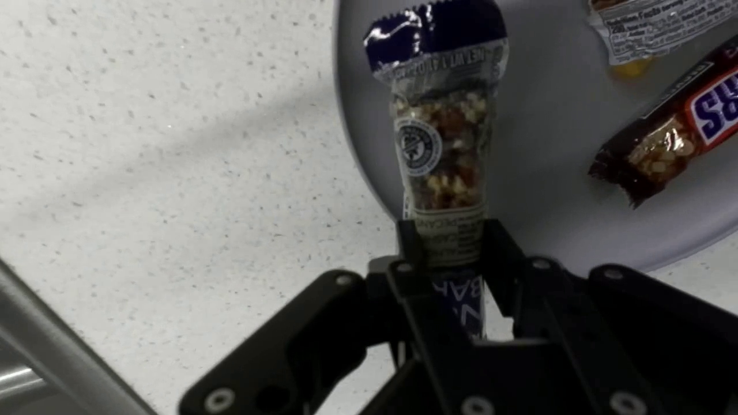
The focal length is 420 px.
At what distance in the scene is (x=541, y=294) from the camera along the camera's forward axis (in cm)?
10.6

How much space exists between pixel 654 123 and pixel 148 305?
29.3cm

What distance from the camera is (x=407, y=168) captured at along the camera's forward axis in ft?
0.489

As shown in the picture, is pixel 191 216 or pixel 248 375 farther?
pixel 191 216

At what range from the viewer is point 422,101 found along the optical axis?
0.450 feet

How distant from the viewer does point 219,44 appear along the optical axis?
18.7 centimetres

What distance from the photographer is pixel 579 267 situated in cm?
25.4

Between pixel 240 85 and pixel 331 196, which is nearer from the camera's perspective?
pixel 240 85

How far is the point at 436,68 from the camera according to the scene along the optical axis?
131 mm

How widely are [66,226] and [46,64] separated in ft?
0.283

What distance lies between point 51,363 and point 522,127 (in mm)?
326

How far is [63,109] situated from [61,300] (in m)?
0.123

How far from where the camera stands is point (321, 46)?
0.191 m

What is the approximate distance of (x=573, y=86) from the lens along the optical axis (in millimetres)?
205

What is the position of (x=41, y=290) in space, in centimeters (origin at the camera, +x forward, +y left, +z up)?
(24.6, 19.3, -5.1)

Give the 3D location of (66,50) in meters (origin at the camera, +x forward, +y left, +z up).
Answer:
(0.184, 0.134, 0.067)

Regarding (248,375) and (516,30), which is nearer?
(248,375)

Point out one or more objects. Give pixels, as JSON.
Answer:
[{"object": "clear-wrapped nut bar", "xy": [447, 152]}]
